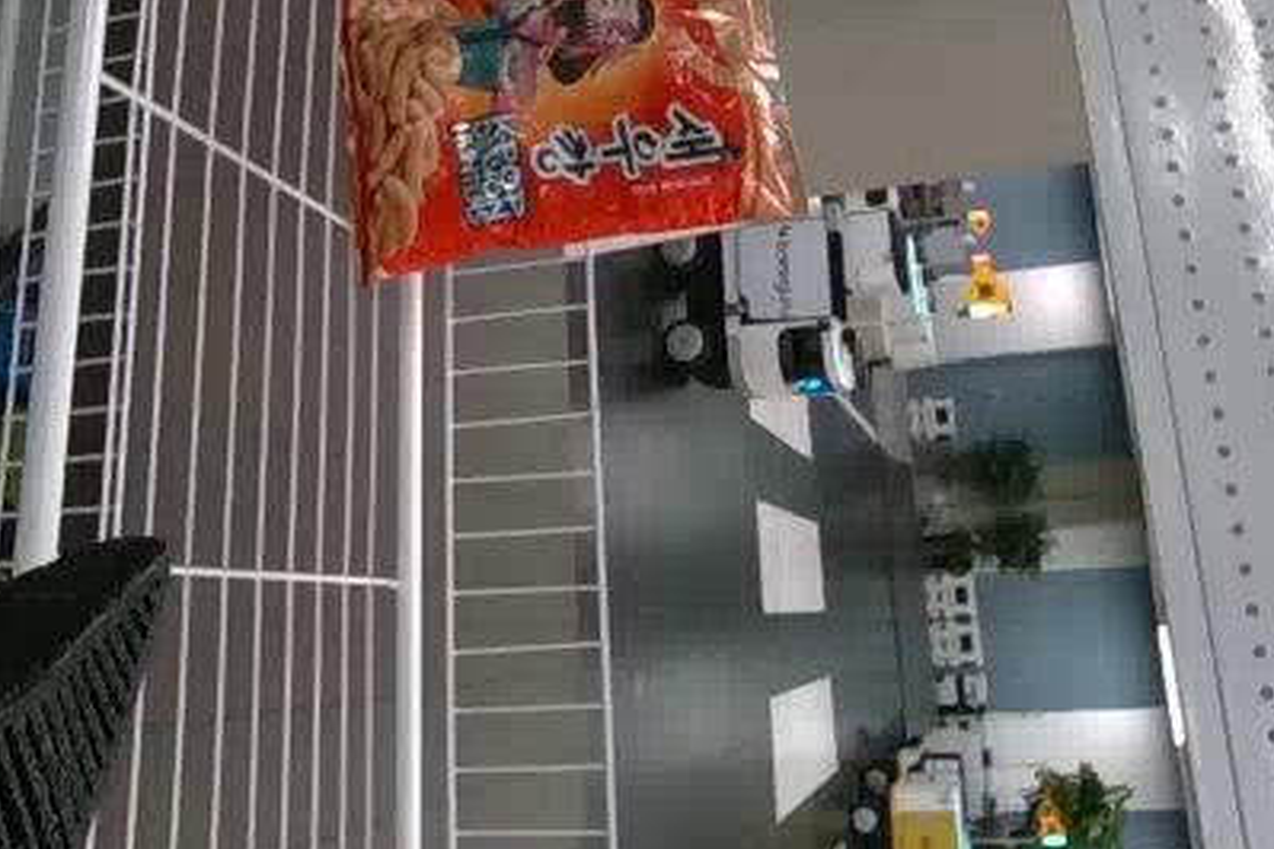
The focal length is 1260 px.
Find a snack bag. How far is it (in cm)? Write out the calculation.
Pixel: (585, 97)
Edge pixels: (352, 122), (775, 55)
Size in the image = sqrt((775 - 352)^2 + (122 - 55)^2) = 428 px
True size: about 20.6 cm
Depth = focal length * true size / size in the image = 1260 * 20.6 / 428 = 60.6 cm
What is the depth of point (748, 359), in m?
4.632
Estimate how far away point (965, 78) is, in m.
1.983
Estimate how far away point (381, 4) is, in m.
0.631
